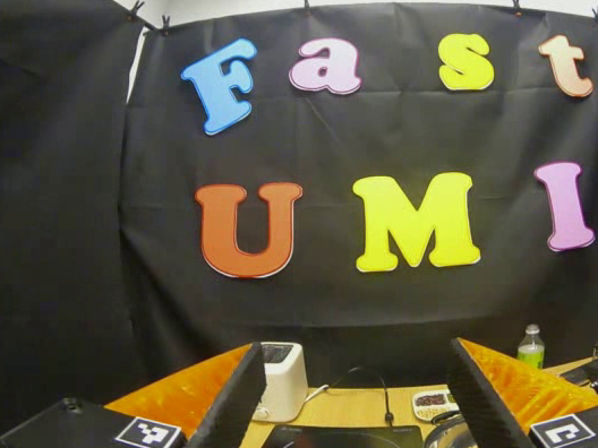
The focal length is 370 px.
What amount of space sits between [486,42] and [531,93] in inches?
10.32

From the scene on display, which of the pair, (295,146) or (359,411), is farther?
(295,146)

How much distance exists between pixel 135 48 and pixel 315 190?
94.2 centimetres

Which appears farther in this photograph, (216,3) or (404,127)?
(216,3)

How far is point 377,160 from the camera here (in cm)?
100.7

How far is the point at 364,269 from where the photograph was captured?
98.0 centimetres

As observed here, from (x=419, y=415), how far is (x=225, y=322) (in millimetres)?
620

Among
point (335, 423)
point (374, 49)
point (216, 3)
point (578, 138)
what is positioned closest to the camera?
point (335, 423)

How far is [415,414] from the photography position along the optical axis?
0.650 metres

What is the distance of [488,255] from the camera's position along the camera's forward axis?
89.1 cm

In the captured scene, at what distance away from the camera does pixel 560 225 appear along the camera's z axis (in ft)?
2.679

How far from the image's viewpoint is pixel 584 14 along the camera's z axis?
85.9 cm

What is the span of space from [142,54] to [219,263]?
0.937m

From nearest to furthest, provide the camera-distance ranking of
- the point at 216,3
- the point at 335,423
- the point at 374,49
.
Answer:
the point at 335,423, the point at 374,49, the point at 216,3

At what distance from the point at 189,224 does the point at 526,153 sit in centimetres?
103.8

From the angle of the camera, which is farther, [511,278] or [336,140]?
[336,140]

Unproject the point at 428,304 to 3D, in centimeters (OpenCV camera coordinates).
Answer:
(34.4, 25.8, 92.0)

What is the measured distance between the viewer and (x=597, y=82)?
31.87 inches

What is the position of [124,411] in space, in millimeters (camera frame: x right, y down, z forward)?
(-58, 67, 89)

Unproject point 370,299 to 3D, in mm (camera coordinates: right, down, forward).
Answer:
(192, 239, 965)

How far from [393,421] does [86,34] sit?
5.027 ft

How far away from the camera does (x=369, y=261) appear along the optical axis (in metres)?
0.978

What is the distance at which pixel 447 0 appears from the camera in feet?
3.582
